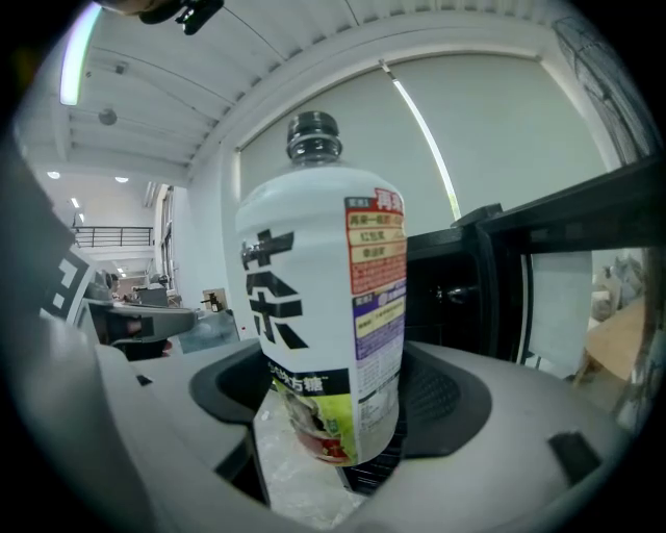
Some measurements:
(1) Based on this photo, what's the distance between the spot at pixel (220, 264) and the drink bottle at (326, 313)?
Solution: 171.6 cm
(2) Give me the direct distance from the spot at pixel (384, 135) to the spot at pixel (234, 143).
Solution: 170.8 cm
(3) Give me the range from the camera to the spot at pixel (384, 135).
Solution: 84.4 cm
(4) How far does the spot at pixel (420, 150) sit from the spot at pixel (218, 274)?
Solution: 199.1 cm
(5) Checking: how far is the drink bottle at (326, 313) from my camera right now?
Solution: 4.9 cm
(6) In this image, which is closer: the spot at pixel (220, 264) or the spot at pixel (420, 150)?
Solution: the spot at pixel (420, 150)
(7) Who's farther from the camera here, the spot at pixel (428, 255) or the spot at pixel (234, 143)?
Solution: the spot at pixel (234, 143)
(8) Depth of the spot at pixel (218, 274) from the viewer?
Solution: 139.2 cm
